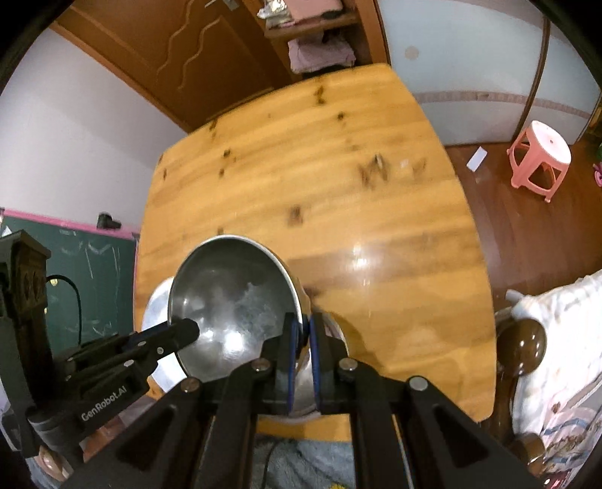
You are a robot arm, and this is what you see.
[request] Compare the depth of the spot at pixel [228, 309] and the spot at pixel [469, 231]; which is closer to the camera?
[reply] The spot at pixel [228, 309].
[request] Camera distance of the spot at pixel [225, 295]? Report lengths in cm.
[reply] 16.6 centimeters.
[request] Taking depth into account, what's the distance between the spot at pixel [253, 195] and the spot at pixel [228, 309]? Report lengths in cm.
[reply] 24.4 centimeters.
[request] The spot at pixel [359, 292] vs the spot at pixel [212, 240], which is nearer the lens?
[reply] The spot at pixel [212, 240].
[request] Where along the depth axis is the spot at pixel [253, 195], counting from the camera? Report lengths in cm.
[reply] 36.2 centimeters.
